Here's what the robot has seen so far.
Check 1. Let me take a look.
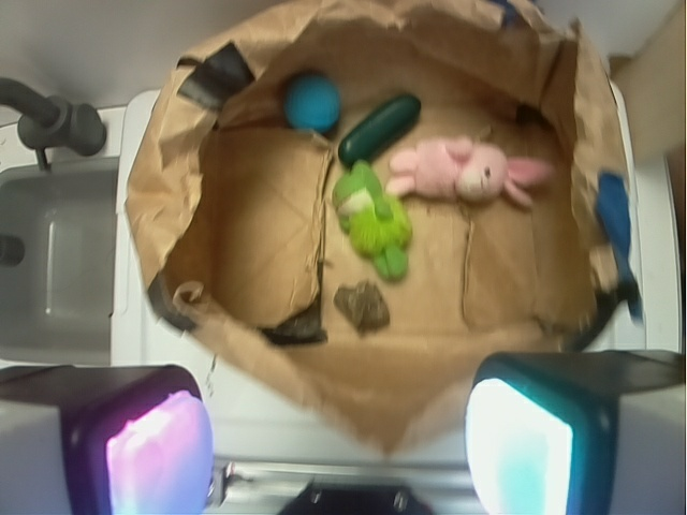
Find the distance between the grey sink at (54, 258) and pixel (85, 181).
roughly 7.9cm
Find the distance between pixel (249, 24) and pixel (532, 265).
roughly 24.1cm
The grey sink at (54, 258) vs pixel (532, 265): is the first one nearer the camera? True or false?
false
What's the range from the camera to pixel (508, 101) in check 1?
roughly 25.6cm
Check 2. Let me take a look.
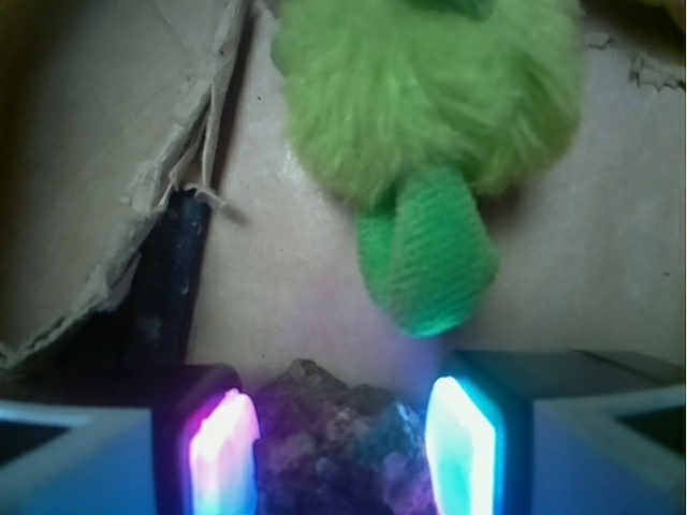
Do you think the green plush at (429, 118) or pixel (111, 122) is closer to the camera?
the green plush at (429, 118)
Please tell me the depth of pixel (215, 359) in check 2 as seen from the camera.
roughly 7.7cm
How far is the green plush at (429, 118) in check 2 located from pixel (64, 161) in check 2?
roughly 9.0cm
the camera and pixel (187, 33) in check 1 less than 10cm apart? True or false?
false
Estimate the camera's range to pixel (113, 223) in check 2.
roughly 8.2cm
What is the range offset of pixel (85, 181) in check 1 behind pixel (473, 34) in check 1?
roughly 10.7cm
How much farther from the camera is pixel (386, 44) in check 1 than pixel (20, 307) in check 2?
13.9cm
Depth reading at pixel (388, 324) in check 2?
roughly 6.9cm
